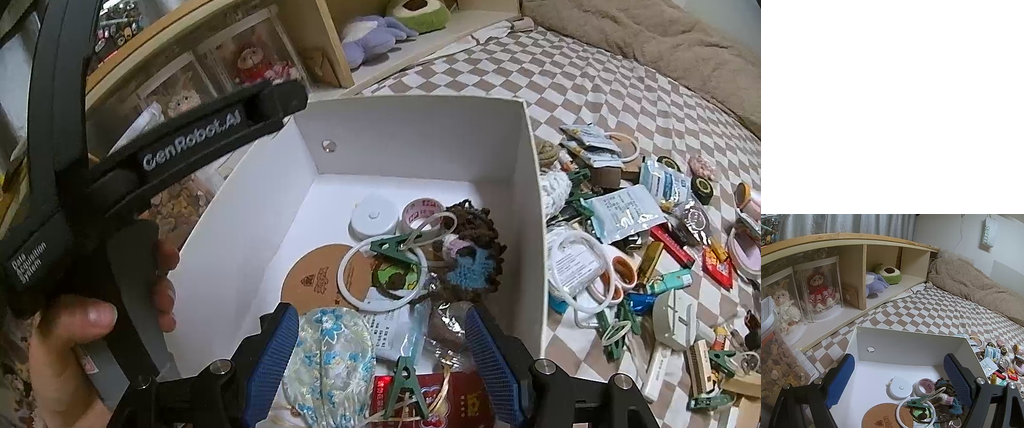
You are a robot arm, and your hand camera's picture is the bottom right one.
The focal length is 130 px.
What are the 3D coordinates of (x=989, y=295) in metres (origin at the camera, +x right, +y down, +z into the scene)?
(0.759, -0.201, 0.745)

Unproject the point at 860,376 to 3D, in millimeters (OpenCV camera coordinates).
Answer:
(-79, 134, 274)

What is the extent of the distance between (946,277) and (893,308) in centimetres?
58.2

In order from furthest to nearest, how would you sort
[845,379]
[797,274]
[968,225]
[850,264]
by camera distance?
[968,225] > [850,264] > [797,274] > [845,379]

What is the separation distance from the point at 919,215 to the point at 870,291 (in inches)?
45.30

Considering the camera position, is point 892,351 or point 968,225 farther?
point 968,225

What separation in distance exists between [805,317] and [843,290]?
0.19 metres

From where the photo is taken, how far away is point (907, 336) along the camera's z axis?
0.873ft

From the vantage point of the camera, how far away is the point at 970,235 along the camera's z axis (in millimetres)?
810

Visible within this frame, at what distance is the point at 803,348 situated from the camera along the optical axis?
290 mm

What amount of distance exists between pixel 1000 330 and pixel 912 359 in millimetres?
634

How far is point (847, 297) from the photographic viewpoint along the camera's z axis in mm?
479

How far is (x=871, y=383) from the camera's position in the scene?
265 mm

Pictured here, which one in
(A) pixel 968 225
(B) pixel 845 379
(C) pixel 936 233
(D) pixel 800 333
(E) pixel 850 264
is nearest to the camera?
(B) pixel 845 379

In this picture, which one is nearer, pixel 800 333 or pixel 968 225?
pixel 800 333

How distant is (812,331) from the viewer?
13.69 inches

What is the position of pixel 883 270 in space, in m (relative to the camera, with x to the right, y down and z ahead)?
(-0.058, -0.304, 0.710)

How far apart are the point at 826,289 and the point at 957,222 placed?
128.1 cm

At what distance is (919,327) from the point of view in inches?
18.96

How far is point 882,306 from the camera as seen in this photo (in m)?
0.56

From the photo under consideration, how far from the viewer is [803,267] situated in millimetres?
284

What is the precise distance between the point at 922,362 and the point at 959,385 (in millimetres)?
253

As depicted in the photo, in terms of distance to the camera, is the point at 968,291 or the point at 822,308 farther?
the point at 968,291
